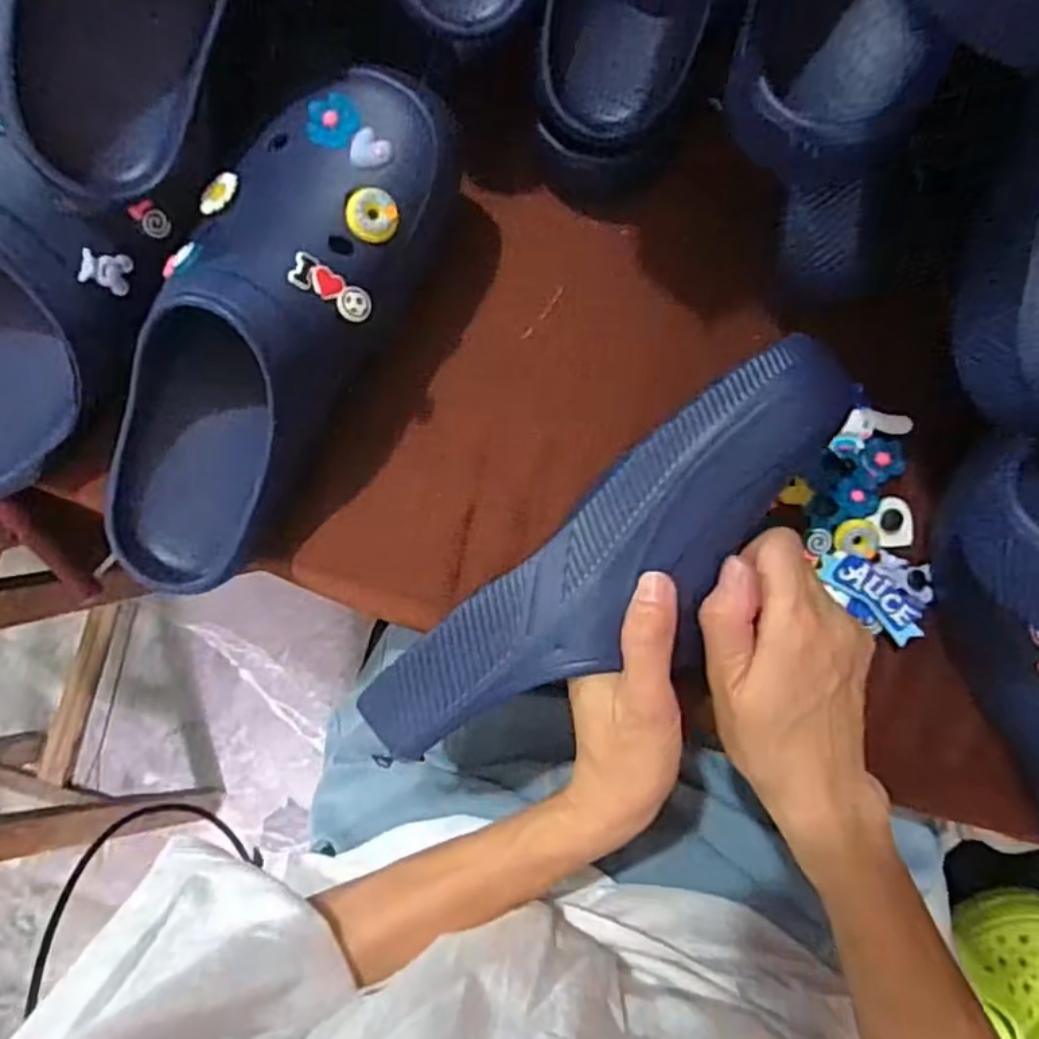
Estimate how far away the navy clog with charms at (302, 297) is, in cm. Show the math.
Edges: (410, 76), (115, 558)
Real size ≈ 28.6 cm
Apparent size = √((410 - 115)² + (558 - 76)²) = 565 px
Focal length ≈ 760 px
Distance from the camera = focal length · real size / apparent size = 760 · 28.6 / 565 = 38.5 cm
